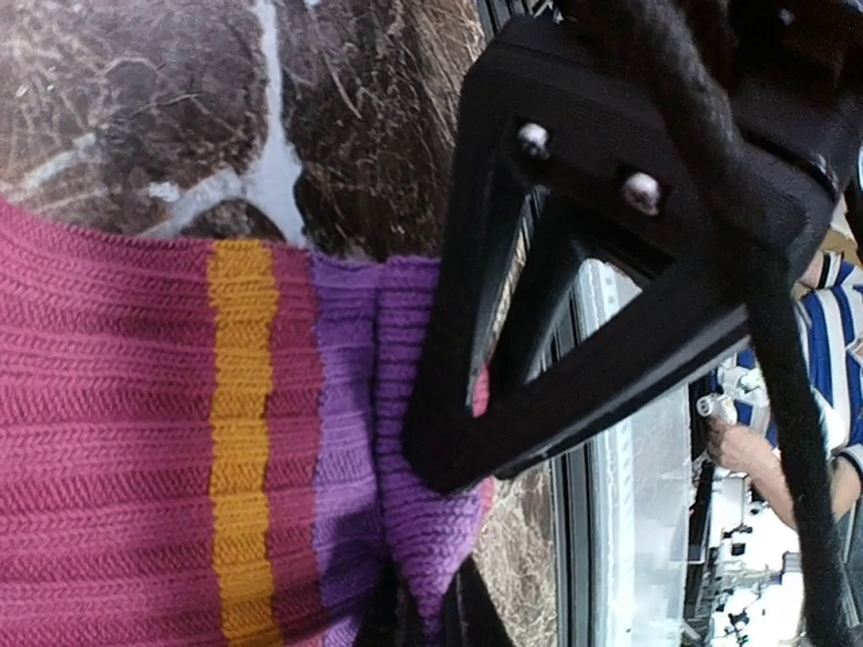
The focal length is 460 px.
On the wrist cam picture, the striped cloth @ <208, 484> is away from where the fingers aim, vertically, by 1.6 inches up.
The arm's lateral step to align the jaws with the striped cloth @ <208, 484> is 1.3 inches to the left.
